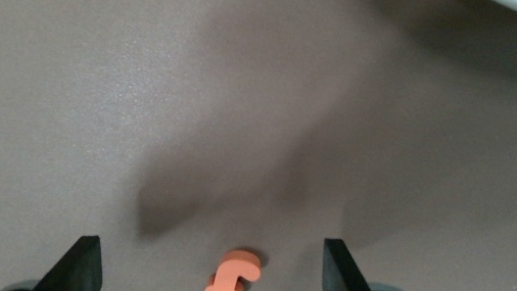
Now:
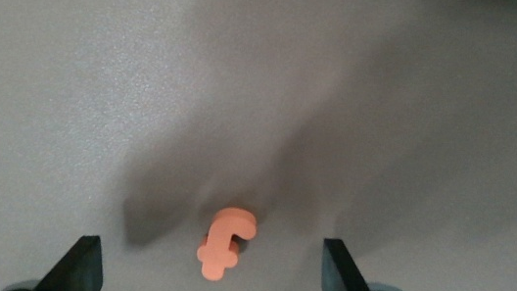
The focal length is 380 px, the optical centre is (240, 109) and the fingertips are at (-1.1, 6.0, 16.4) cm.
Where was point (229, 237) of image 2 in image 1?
[235, 279]
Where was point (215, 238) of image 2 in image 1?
[222, 279]
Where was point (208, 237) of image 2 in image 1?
[215, 277]
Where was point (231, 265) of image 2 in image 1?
out of view
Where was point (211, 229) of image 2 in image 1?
[219, 270]
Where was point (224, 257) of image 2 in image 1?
out of view
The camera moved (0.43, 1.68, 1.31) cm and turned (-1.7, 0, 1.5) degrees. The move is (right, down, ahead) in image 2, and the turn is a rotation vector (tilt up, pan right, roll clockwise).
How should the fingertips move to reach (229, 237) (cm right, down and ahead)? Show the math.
In image 1: (235, 279)
Lens distortion: small
With the camera's turn undone = (235, 279) rotated by (1.7, 0, -1.5) degrees = (239, 266)
Parallax in y = 266 - 237 = 29 px
Pixels from centre = 266 - 109 = 157 px
Depth = (focal length * move down - pixels from centre * move ahead) / parallax = (380 * 1.68 - 157 * 1.31) / 29 = (638.4 - 205.67) / 29 = 432.73 / 29 = 14.9 cm
Right of the camera = (x - centre x) * depth / focal length = (229 - 240) * 14.9 / 380 = -0.4 cm
Down from the camera = (y - centre y) * depth / focal length = (237 - 109) * 14.9 / 380 = 5.0 cm
From the fingertips = (right, down, depth) - fingertips = (-0.4, 5.0, 14.9) - (-1.1, 6.0, 16.4) = (0.7, -1.0, -1.5) cm
Between the fingers? maybe
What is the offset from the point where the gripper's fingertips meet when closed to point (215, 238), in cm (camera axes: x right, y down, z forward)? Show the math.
In image 1: (222, 279)
Lens distortion: small
With the camera's turn undone = (222, 279) rotated by (1.7, 0, -1.5) degrees = (226, 266)
Parallax in y = 266 - 238 = 28 px
Pixels from centre = 266 - 109 = 157 px
Depth = (focal length * move down - pixels from centre * move ahead) / parallax = (380 * 1.68 - 157 * 1.31) / 28 = (638.4 - 205.67) / 28 = 432.73 / 28 = 15.5 cm
Right of the camera = (x - centre x) * depth / focal length = (215 - 240) * 15.5 / 380 = -1.0 cm
Down from the camera = (y - centre y) * depth / focal length = (238 - 109) * 15.5 / 380 = 5.3 cm
From the fingertips = (right, down, depth) - fingertips = (-1.0, 5.3, 15.5) - (-1.1, 6.0, 16.4) = (0.1, -0.7, -0.9) cm
Between the fingers? yes
